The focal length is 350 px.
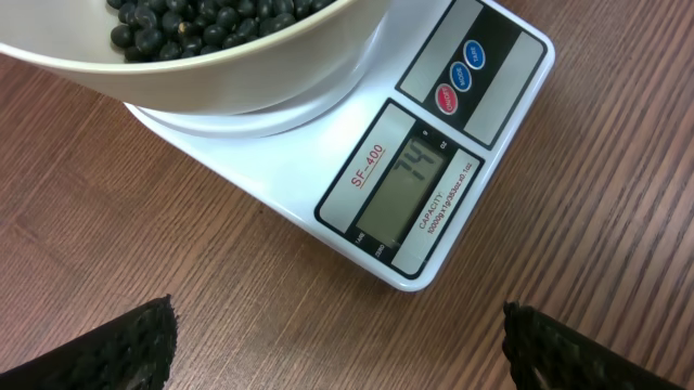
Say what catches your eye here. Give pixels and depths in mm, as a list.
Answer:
- bowl (217, 80): 92 mm

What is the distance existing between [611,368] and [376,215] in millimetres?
107

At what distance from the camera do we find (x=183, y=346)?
0.168 m

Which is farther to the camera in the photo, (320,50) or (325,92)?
(325,92)

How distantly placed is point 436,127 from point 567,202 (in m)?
0.082

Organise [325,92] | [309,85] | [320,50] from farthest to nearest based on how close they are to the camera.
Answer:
[325,92] > [309,85] > [320,50]

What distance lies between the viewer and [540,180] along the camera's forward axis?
185 millimetres

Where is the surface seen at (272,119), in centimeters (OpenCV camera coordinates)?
(-3.3, -3.3, 15.4)

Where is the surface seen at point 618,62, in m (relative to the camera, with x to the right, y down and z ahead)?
(0.155, -0.076, 0.199)

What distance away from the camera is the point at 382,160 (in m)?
0.164

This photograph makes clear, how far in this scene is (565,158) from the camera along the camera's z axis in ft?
0.615

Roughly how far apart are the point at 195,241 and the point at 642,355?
0.745 ft

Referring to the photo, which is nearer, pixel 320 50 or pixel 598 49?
pixel 320 50

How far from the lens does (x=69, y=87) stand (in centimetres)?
19.6

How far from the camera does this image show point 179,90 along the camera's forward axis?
9.5 centimetres

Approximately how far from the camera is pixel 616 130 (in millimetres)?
191

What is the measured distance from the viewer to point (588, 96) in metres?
0.194

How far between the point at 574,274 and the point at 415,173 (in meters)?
0.097
